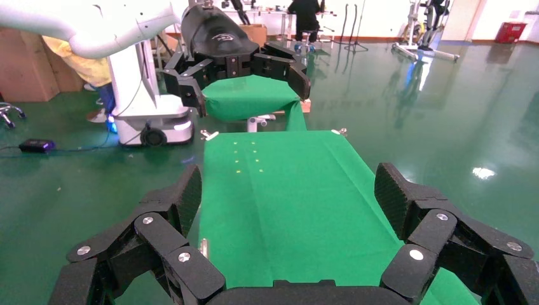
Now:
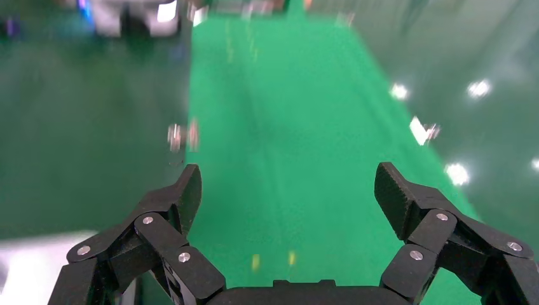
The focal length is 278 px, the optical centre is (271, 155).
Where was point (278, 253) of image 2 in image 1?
out of view
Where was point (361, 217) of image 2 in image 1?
out of view
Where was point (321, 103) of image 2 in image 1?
[320, 208]
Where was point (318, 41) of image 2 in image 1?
[315, 150]
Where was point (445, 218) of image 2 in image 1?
on the gripper
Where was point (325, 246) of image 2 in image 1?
out of view
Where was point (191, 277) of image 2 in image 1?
on the gripper
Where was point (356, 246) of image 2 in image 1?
out of view
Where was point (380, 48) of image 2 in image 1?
[370, 154]
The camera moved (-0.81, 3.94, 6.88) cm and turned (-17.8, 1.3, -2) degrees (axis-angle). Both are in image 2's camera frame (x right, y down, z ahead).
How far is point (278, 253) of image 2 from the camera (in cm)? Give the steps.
Same point in image 1: out of view, so can't triangulate
Depth: about 45.0 cm
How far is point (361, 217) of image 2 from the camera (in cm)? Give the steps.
Same point in image 1: out of view, so can't triangulate
Depth: about 49.2 cm
